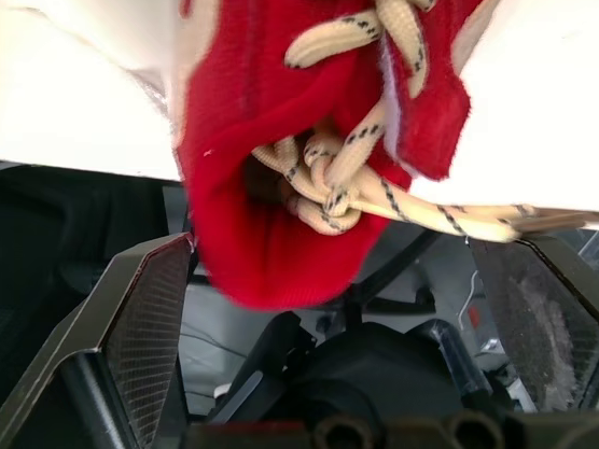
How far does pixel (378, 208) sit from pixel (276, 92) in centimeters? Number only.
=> 2.7
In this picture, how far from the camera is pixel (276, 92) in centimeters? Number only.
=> 7.1
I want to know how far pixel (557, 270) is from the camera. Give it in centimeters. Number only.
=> 7.2
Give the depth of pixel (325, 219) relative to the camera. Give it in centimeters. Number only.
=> 8.7
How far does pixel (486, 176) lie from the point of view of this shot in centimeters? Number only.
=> 15.7
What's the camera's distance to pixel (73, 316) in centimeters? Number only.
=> 6.7
